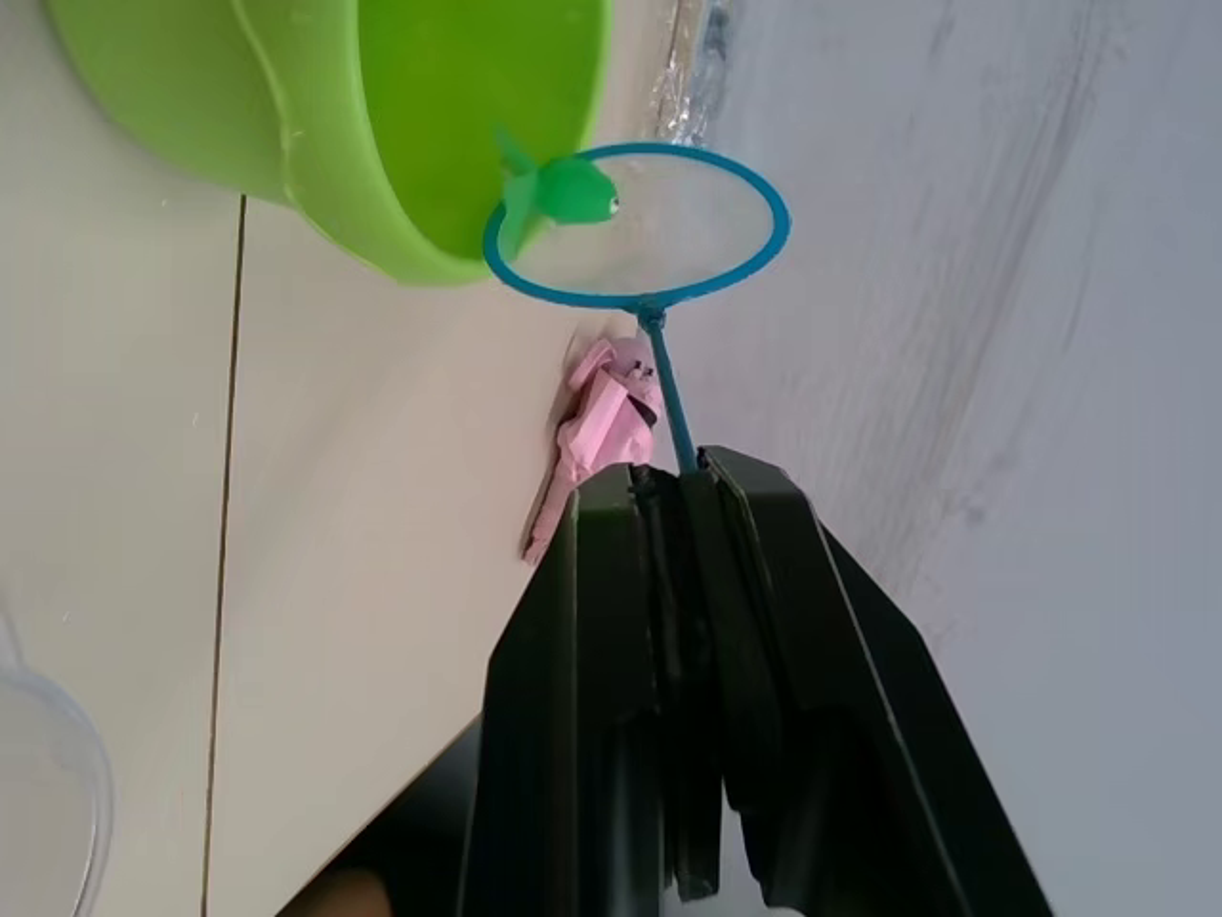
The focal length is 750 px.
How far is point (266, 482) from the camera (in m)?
0.289
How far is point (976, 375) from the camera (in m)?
0.631
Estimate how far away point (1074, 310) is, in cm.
57.5
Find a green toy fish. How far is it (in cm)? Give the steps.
Location: (556, 190)
Edge pixels: (500, 197), (618, 205)
Apparent size = √((618 − 500)² + (205 − 197)²) = 118 px
True size ≈ 3.1 cm
Depth = focal length × true size / apparent size = 750 × 3.1 / 118 = 19.7 cm
